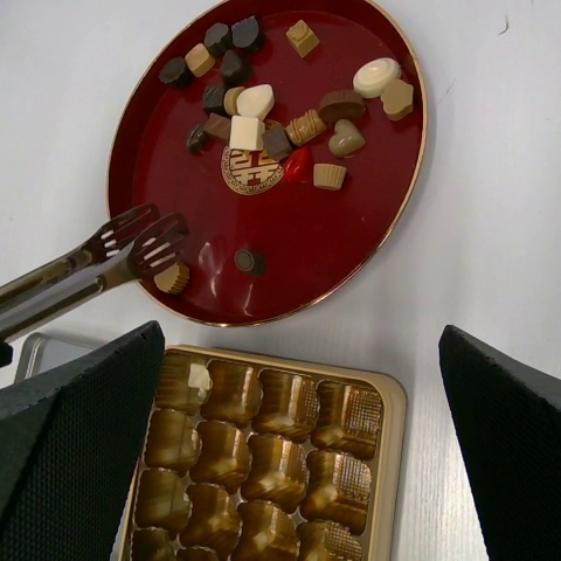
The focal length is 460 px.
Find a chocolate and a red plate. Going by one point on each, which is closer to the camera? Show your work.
Chocolate: pixel (248, 32), depth ≈ 41.2 cm
Red plate: pixel (314, 236), depth ≈ 36.4 cm
Depths: 36.4 < 41.2
Closer to the camera: red plate
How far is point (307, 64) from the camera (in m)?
0.396
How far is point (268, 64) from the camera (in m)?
0.413
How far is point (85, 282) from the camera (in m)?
0.302
